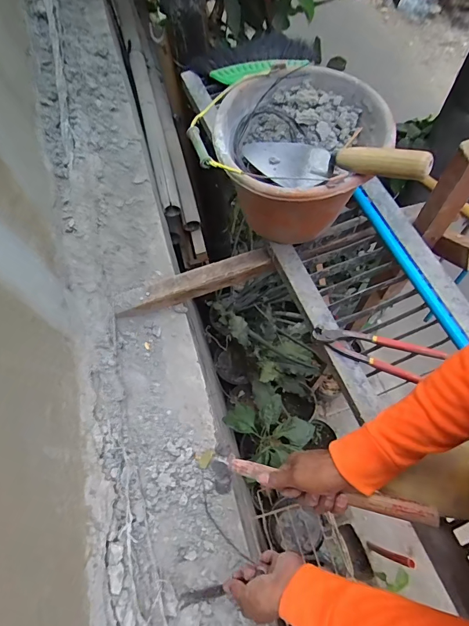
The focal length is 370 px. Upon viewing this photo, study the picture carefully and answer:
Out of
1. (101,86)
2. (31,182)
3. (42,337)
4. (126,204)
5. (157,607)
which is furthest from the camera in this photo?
(101,86)

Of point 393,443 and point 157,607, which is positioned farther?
point 157,607

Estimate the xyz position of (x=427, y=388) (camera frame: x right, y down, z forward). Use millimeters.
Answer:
(232, 91, 451)

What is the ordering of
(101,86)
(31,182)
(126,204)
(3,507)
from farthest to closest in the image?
(101,86) > (126,204) > (31,182) > (3,507)

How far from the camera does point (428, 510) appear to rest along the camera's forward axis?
45.7 centimetres

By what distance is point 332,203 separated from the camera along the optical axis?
0.58m

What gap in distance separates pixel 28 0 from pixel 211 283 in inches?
39.60

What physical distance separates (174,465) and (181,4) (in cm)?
108.8

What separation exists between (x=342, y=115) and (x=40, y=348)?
1.976ft

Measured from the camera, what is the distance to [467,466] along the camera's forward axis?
0.51 meters

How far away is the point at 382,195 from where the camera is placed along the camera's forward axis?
762mm

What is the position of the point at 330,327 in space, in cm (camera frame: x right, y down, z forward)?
(16.4, 2.5, 64.1)

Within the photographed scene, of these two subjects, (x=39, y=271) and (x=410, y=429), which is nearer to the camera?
(x=410, y=429)

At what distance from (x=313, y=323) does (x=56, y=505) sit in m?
0.45

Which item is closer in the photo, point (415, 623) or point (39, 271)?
point (415, 623)

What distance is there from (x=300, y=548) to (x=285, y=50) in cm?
156.2

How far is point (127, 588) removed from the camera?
52.2 cm

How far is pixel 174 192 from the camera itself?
1.10m

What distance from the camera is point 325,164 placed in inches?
23.74

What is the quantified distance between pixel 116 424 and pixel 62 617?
0.28 metres

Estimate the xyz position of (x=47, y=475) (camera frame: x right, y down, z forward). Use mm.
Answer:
(-213, 184, 426)

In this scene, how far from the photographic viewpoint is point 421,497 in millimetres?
505

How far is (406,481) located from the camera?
1.698 ft
